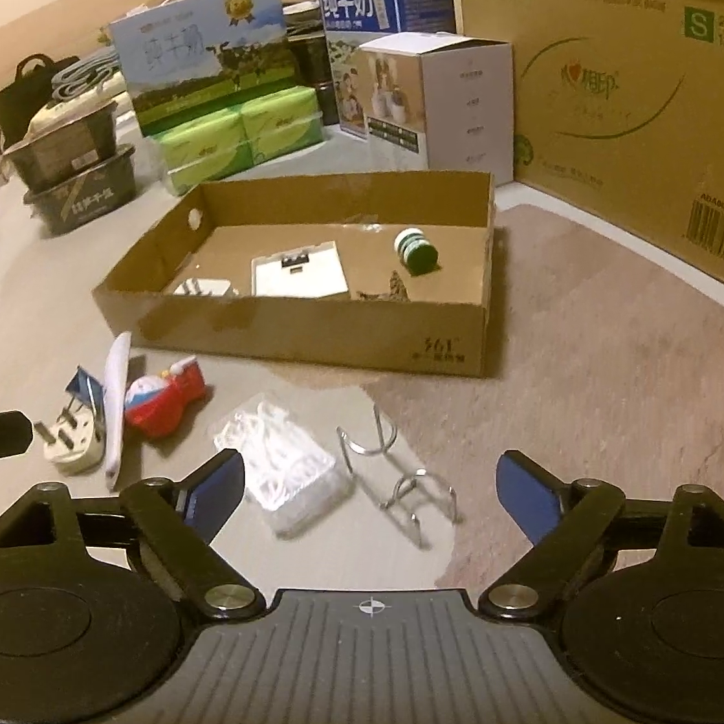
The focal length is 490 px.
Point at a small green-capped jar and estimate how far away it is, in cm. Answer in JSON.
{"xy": [415, 250], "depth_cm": 42.5}
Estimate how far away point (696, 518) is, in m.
0.072
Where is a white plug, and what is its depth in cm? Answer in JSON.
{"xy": [70, 444], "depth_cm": 30.8}
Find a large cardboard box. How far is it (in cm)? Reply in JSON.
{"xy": [650, 101], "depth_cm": 35.6}
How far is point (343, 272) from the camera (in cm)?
45.4
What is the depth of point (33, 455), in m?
0.331
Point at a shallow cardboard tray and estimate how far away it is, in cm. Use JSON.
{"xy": [307, 334], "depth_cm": 34.9}
